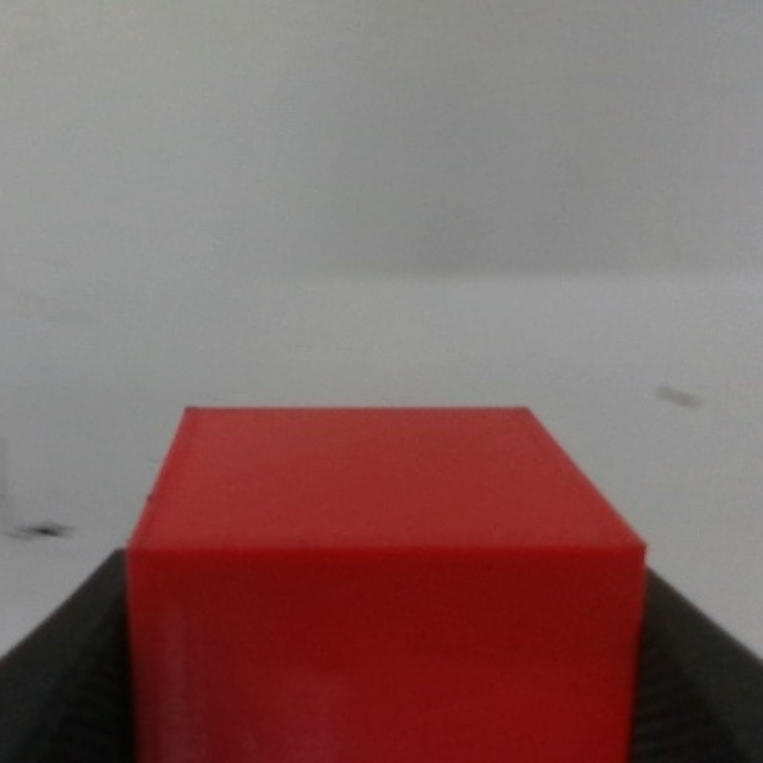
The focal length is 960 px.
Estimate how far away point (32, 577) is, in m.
0.221
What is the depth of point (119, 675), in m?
0.097
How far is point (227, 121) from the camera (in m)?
0.203
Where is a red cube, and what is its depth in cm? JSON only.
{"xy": [386, 558], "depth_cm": 9.5}
